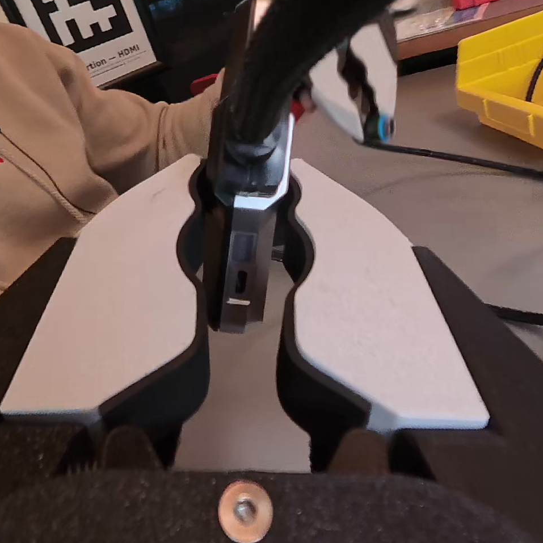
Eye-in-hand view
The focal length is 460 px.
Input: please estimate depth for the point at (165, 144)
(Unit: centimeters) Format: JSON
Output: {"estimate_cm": 48.7}
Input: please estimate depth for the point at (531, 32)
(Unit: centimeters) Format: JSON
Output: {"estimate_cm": 49.8}
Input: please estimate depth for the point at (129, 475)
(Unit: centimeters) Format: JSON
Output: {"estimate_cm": 5.7}
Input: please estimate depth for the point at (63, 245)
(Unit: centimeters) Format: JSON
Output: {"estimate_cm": 9.0}
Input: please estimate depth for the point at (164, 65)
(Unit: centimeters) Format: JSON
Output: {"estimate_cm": 85.2}
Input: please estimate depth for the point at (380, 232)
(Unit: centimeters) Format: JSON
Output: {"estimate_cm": 9.9}
